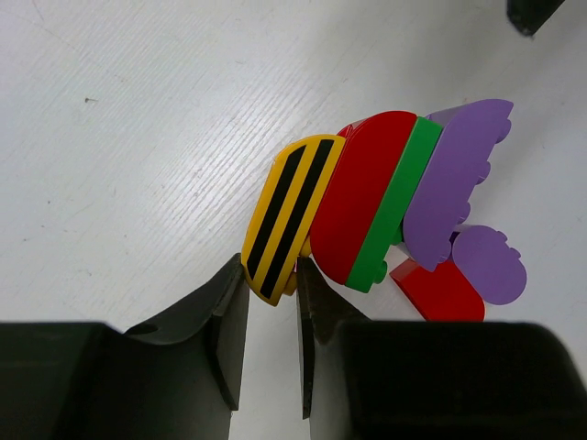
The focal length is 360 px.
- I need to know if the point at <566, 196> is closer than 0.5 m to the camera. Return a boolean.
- true
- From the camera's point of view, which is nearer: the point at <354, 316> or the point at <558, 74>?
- the point at <354, 316>
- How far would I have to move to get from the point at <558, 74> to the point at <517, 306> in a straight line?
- 0.188 m
